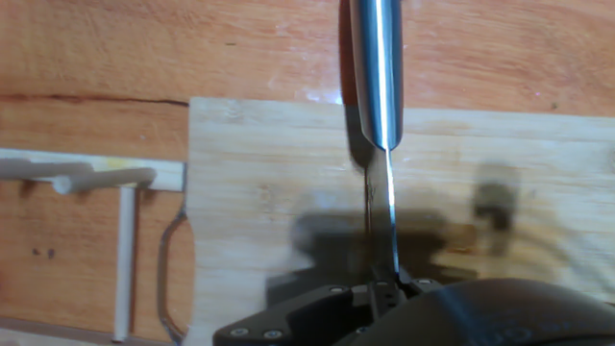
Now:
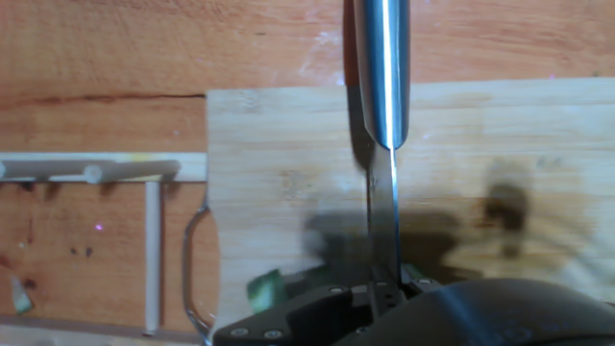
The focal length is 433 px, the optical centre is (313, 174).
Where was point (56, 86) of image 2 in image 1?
[22, 84]
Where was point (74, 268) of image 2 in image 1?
[35, 268]
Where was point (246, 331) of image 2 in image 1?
on the gripper
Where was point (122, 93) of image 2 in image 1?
[90, 95]
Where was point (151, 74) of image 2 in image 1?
[120, 77]
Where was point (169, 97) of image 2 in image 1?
[138, 101]
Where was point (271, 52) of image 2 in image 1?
[243, 63]
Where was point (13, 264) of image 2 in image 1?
out of view
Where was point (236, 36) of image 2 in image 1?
[209, 44]
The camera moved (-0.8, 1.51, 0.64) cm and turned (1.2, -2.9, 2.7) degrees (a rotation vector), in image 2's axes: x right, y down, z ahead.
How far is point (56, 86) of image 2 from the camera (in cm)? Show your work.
Match in image 1: (22, 84)
Lens distortion: small
Corrected for the turn = (22, 84) rotated by (-1.2, 2.9, -2.7) degrees = (50, 109)
Disparity in y = 109 − 86 = 23 px
Pixels from centre = 109 − 174 = -65 px
Depth = (focal length × move down − pixels from centre × move ahead) / disparity = (433 × 1.51 − (-65) × 0.64) / 23 = (653.83 − (-41.6)) / 23 = 695.43 / 23 = 30.2 cm
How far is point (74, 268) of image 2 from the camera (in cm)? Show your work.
Match in image 1: (35, 268)
Lens distortion: small
Corrected for the turn = (35, 268) rotated by (-1.2, 2.9, -2.7) degrees = (68, 287)
Disparity in y = 287 − 268 = 19 px
Pixels from centre = 287 − 174 = 113 px
Depth = (focal length × move down − pixels from centre × move ahead) / disparity = (433 × 1.51 − 113 × 0.64) / 19 = (653.83 − 72.32) / 19 = 581.51 / 19 = 30.6 cm
